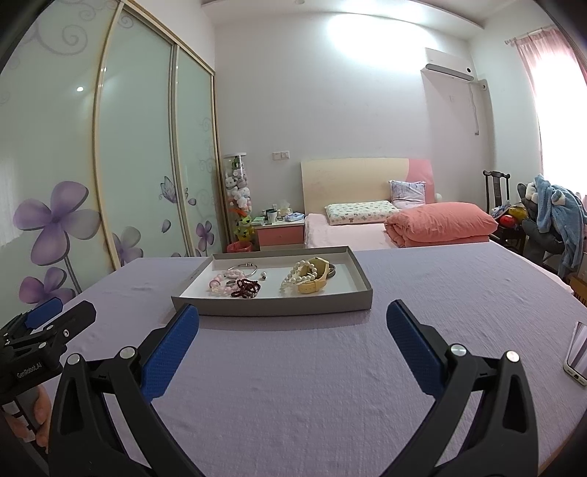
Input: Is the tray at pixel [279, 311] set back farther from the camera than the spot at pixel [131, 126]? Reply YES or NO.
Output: NO
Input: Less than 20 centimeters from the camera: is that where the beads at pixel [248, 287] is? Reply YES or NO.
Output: NO
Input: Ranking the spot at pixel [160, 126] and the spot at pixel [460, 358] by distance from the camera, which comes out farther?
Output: The spot at pixel [160, 126] is deeper.
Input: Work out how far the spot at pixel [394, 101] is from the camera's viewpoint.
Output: About 201.4 centimeters from the camera.
